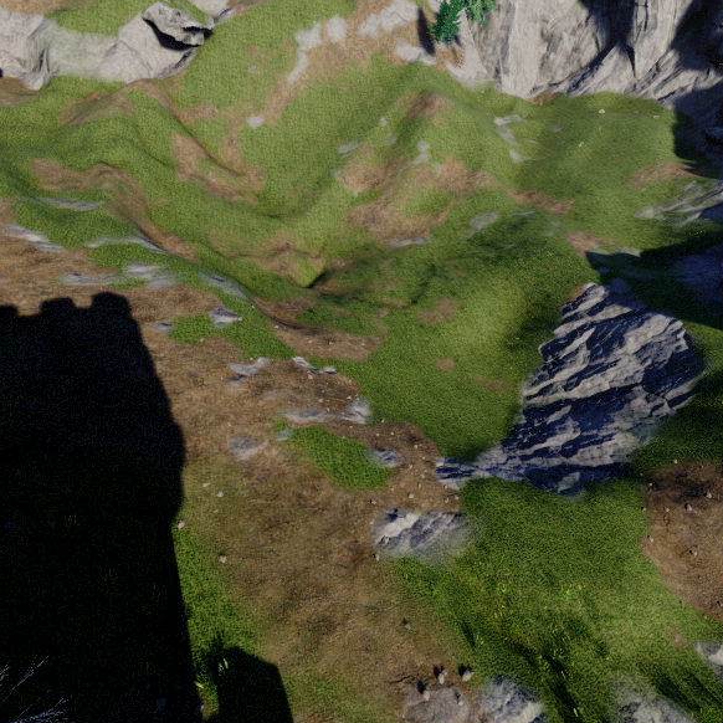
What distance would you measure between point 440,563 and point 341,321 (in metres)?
20.1

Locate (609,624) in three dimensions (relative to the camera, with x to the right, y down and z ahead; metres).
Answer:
(9.50, 10.08, 15.56)

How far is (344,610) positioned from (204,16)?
60.2 meters

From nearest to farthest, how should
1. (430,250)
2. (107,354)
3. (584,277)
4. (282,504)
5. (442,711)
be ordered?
(442,711) → (282,504) → (107,354) → (584,277) → (430,250)

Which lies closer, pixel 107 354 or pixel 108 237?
pixel 107 354

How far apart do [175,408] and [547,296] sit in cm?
3190

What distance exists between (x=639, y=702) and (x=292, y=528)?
1378cm

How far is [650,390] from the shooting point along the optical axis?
26.8 meters

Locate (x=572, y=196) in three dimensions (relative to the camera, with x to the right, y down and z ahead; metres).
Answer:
(24.19, -19.02, 45.91)

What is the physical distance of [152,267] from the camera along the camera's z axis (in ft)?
87.0

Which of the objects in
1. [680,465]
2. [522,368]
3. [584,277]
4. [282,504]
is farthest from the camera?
[584,277]

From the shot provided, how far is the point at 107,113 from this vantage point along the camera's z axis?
1497 inches

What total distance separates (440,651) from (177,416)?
48.1 feet

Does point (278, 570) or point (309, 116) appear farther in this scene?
point (309, 116)

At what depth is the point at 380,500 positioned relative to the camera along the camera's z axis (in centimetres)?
1834

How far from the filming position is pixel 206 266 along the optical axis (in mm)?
30300

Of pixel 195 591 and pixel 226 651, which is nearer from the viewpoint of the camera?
pixel 226 651

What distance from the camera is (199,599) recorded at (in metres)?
13.9

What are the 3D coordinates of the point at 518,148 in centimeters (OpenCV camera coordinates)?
(2085, -2844, 5289)

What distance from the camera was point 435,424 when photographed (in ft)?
84.3

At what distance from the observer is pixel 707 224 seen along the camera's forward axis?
40030 mm

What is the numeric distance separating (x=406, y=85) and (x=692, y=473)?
177 feet

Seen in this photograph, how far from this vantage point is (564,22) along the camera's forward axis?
59.1m
